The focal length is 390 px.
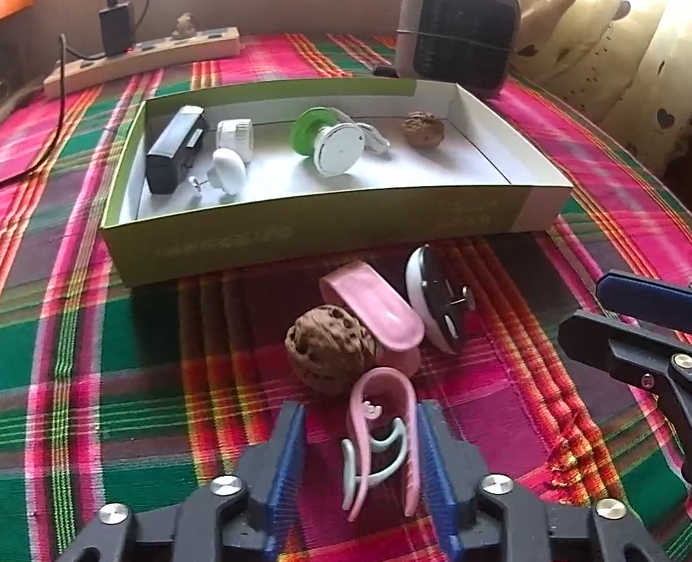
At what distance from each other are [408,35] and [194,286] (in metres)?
0.31

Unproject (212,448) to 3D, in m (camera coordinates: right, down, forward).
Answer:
(-0.046, 0.056, 0.118)

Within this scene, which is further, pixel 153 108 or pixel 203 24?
pixel 203 24

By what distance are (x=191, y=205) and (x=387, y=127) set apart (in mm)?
160

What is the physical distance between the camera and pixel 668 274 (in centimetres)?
21.6

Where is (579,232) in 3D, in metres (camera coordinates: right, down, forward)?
(0.158, -0.036, 0.226)

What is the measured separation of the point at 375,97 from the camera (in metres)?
0.27

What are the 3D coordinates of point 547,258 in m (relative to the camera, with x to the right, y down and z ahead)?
(0.116, -0.015, 0.202)

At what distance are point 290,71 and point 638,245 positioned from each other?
36.3 centimetres

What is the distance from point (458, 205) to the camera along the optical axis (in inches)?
7.01

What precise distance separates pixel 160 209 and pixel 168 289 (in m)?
0.06

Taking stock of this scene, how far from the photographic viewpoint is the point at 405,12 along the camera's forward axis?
30.0 centimetres

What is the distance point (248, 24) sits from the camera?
50.4 cm

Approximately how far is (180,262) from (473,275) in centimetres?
13.8

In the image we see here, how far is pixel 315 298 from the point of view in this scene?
0.17 m

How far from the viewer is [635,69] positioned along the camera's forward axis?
1.715ft

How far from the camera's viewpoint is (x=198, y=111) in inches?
8.62

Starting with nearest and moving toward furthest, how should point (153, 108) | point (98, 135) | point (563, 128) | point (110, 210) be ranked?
1. point (110, 210)
2. point (153, 108)
3. point (98, 135)
4. point (563, 128)

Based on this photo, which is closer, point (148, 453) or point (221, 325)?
point (148, 453)

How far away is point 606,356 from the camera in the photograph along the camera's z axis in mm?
107

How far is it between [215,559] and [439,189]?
0.16 m

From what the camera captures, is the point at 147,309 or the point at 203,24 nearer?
the point at 147,309

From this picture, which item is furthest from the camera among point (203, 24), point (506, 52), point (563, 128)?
point (203, 24)
